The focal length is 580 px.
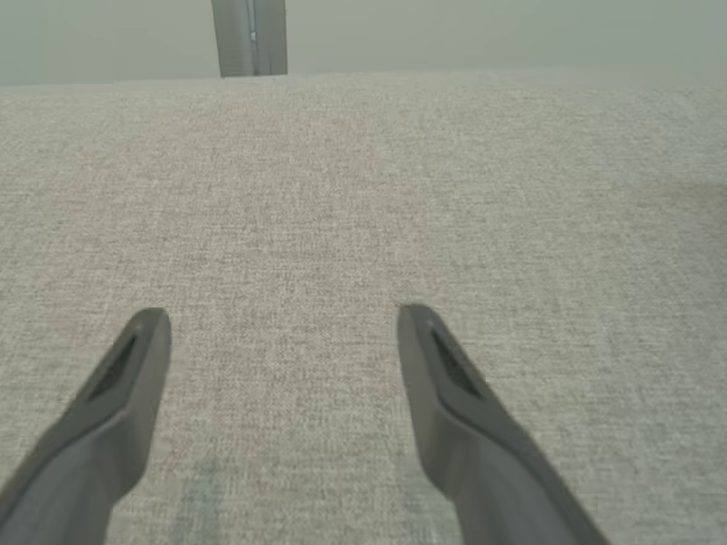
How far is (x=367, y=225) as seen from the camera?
203 mm

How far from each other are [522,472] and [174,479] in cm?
8.4

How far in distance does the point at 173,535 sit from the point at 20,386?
0.061m

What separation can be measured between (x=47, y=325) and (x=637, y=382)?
0.533 ft

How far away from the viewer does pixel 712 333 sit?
6.93 inches

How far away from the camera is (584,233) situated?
0.206 metres

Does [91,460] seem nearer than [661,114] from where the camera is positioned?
Yes

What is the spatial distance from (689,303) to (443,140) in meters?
0.113

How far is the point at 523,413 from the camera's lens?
150mm

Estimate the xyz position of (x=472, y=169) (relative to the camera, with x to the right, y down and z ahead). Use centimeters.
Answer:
(4.1, -4.0, 23.5)

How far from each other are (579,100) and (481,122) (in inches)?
2.13

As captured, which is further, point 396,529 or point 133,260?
point 133,260

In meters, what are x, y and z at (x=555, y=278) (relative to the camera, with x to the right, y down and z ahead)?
(0.057, 0.002, 0.188)

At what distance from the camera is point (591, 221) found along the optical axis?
212 millimetres

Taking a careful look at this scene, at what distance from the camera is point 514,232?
0.205 meters

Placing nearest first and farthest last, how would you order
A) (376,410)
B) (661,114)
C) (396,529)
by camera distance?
1. (396,529)
2. (376,410)
3. (661,114)

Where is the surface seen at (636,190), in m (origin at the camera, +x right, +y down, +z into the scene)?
(0.098, -0.030, 0.230)

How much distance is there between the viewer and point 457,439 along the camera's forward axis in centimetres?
8.4

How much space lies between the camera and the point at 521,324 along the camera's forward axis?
17.2 centimetres

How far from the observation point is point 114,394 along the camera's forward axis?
8.0 centimetres

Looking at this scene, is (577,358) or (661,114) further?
(661,114)

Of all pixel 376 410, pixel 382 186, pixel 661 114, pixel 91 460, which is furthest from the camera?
pixel 661 114

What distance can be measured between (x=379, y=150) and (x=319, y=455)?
145mm
